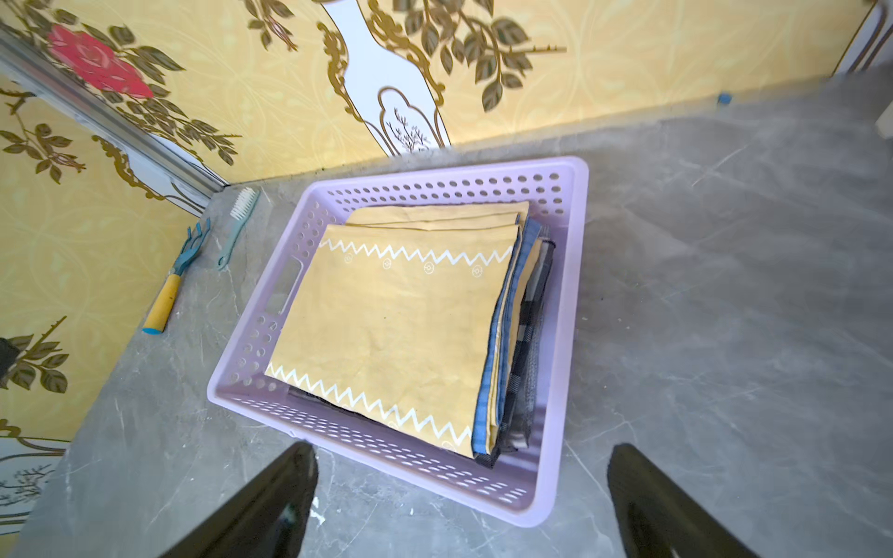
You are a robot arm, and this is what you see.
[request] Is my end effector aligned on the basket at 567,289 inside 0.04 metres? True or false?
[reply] false
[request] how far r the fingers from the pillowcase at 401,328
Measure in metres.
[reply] 0.20 metres
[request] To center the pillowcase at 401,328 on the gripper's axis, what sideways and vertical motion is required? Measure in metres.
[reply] left by 0.05 metres, down by 0.08 metres
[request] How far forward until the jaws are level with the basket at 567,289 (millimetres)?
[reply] 137 millimetres
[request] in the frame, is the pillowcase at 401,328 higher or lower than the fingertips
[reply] higher
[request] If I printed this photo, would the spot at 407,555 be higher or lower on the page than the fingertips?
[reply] lower
